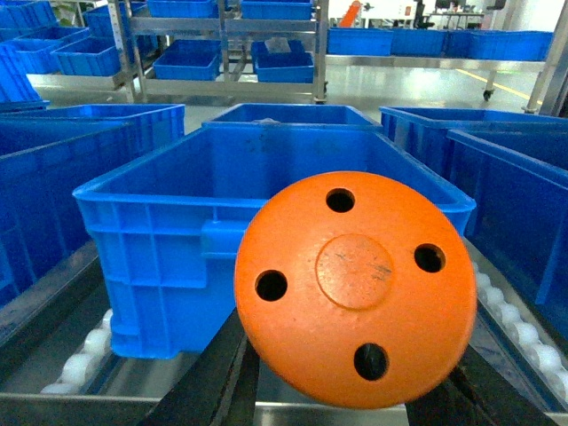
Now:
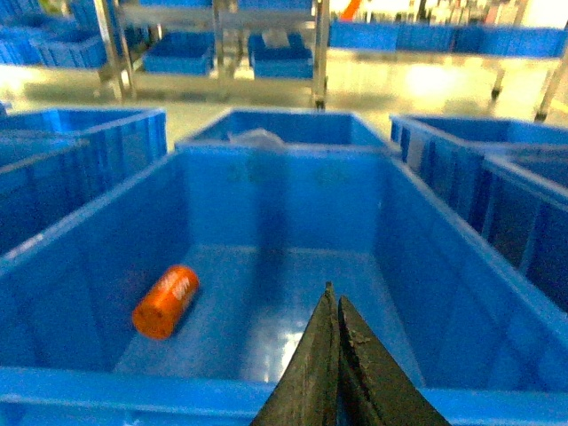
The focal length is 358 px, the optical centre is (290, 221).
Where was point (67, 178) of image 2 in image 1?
[118, 149]
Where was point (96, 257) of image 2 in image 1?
[161, 185]
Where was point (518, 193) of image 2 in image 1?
[471, 153]
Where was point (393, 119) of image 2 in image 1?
[382, 109]
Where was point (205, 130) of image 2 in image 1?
[222, 117]
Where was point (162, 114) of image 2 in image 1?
[182, 107]
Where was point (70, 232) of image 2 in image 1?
[150, 161]
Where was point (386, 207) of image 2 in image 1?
[370, 168]
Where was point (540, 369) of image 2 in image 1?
hidden
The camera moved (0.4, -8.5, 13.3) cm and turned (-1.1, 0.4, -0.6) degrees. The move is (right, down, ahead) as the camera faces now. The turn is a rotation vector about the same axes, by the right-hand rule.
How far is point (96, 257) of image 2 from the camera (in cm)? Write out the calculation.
Match in image 1: (161, 185)
Lens distortion: small
With the camera's turn undone = (161, 185) rotated by (1.1, -0.4, 0.6) degrees = (158, 177)
Parallax in y = 177 - 257 = -80 px
Pixels from centre = 177 - 221 = -44 px
Depth = (focal length * move down - pixels from centre * move ahead) / parallax = (358 * (-8.5) - (-44) * 13.3) / (-80) = (-3043 - (-585.2)) / (-80) = -2457.8 / (-80) = 30.7 cm
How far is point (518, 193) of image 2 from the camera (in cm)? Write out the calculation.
Match in image 1: (471, 153)
Lens distortion: small
With the camera's turn undone = (471, 153) rotated by (1.1, -0.4, 0.6) degrees = (469, 148)
Parallax in x = 469 - 518 = -49 px
Pixels from centre = 469 - 290 = 179 px
Depth = (focal length * move right - pixels from centre * move ahead) / parallax = (358 * 0.4 - 179 * 13.3) / (-49) = (143.2 - 2380.7) / (-49) = -2237.5 / (-49) = 45.7 cm
